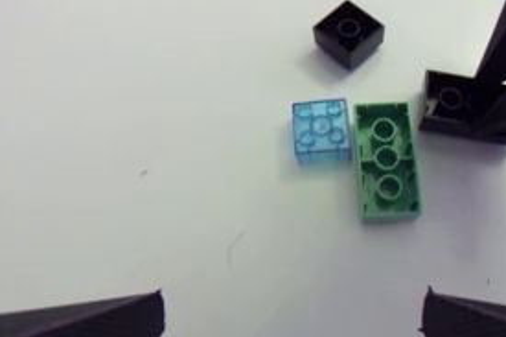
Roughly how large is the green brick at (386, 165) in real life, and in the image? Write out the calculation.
Physical size ≈ 6.3 cm
Opposite edges: (381, 103), (391, 217)
Size in pixels = √((391 − 381)² + (217 − 103)²) = 114 px
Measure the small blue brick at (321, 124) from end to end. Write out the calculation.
Physical size ≈ 3.4 cm
Opposite edges: (320, 102), (323, 161)
Size in pixels = √((323 − 320)² + (161 − 102)²) = 59 px
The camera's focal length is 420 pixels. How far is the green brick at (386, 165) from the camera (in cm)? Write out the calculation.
Depth = focal length × physical size ÷ size in pixels = 420 × 6.3 ÷ 114 = 23.2 cm
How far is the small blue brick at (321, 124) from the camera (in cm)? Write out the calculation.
Depth = focal length × physical size ÷ size in pixels = 420 × 3.4 ÷ 59 = 24.2 cm
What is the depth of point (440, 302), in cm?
10.0
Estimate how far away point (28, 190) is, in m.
0.27
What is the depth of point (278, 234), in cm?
23.7
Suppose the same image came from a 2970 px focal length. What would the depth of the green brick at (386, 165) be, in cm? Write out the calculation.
Depth = focal length × physical size ÷ size in pixels = 2970 × 6.3 ÷ 114 = 164.1 cm
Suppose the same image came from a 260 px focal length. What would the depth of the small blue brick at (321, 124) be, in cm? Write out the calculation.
Depth = focal length × physical size ÷ size in pixels = 260 × 3.4 ÷ 59 = 15.0 cm
